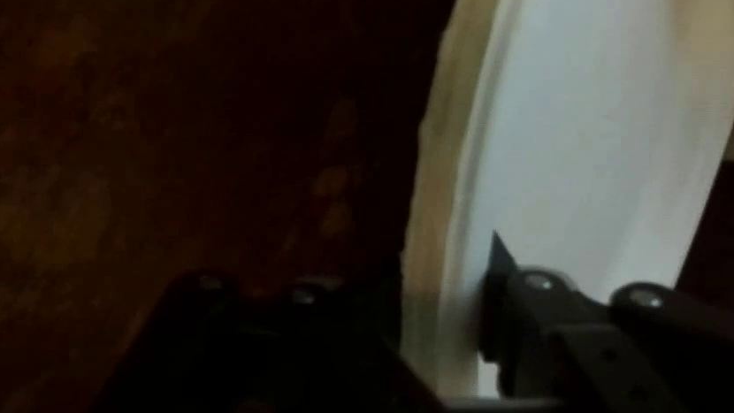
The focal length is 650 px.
Judging by eye, the spot at (153, 246) is 8.2 in from the camera.
The spot at (304, 11) sits 8.1 in from the camera.
The actual distance between the spot at (34, 138) and the spot at (153, 246) is close to 2.1 in.
